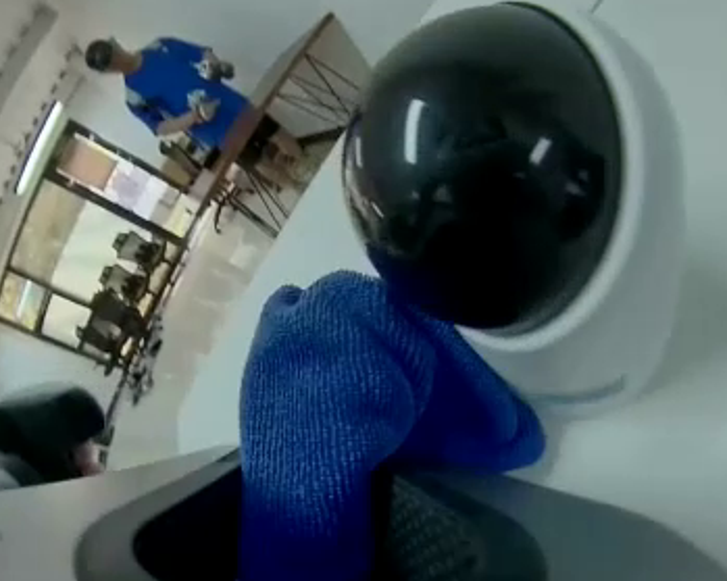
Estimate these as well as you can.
Operator: Which is further off, pixel column 90, row 38 or pixel column 132, row 305?
A. pixel column 132, row 305 B. pixel column 90, row 38
Robot: A
Operator: I want to know how far pixel column 209, row 230 is from the camera.
A. 6.9 m B. 13.0 m C. 3.7 m D. 1.9 m
Robot: C
Operator: Please determine how far apart pixel column 315, row 511 and pixel column 226, row 165 are.
A. 0.9 m B. 1.7 m C. 0.6 m D. 1.2 m
Robot: D
Operator: Pixel column 315, row 511 is it farther from camera than pixel column 226, row 165?
A. No B. Yes
Robot: A
Operator: is the cloth at column 323, row 459 behind pixel column 226, row 171 depth-wise
A. No B. Yes
Robot: A
